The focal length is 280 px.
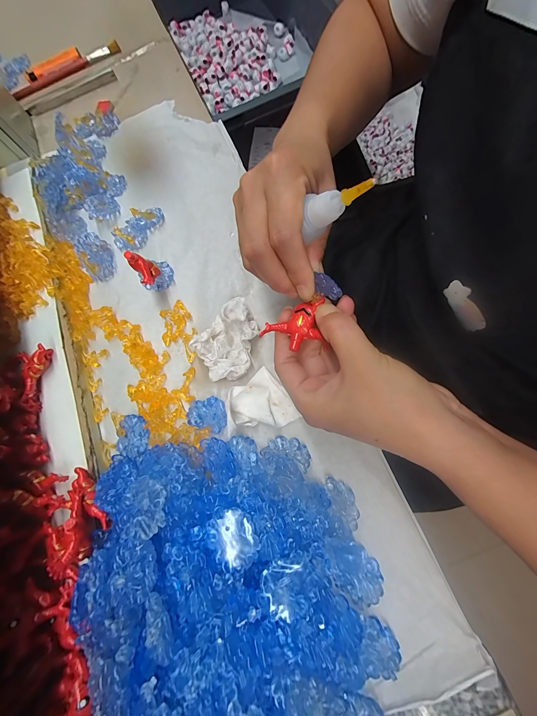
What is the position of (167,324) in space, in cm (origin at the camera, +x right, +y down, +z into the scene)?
(-9.6, -3.2, 26.2)

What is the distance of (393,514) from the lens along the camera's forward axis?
201mm

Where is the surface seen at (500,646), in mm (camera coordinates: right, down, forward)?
(672, 836, 799)

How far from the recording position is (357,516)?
0.196m

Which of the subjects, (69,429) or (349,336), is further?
(69,429)

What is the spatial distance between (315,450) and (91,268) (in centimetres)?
27.9

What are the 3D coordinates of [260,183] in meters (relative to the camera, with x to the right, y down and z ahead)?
(-0.004, -0.100, 0.158)

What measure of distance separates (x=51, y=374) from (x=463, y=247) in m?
0.360

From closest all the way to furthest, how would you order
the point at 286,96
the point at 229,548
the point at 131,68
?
the point at 229,548
the point at 131,68
the point at 286,96

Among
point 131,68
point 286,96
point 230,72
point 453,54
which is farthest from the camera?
point 230,72

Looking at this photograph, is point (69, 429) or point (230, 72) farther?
point (230, 72)

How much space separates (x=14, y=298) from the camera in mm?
256

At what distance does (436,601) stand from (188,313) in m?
0.287

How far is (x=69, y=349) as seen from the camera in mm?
253

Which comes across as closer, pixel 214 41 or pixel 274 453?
pixel 274 453

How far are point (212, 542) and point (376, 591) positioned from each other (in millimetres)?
117

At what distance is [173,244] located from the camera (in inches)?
11.37

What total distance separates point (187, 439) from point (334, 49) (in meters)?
0.359

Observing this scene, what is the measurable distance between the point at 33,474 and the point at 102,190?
29.8 centimetres

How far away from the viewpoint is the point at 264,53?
0.685m

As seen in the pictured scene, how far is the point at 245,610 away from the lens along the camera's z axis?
162 millimetres

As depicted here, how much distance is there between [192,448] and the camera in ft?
0.720

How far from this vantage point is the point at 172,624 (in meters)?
0.161
